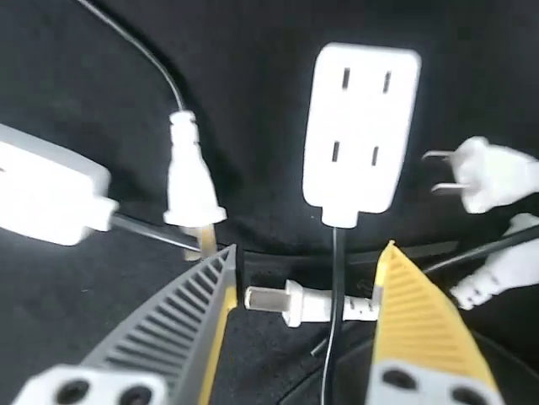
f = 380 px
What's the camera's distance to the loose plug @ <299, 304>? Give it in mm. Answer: 142 mm
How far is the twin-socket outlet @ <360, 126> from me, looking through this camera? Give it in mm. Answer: 117 mm
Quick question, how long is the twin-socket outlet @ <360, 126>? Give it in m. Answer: 0.056 m
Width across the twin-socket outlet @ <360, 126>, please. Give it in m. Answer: 0.030 m
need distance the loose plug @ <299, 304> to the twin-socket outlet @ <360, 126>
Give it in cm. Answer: 6.8 cm
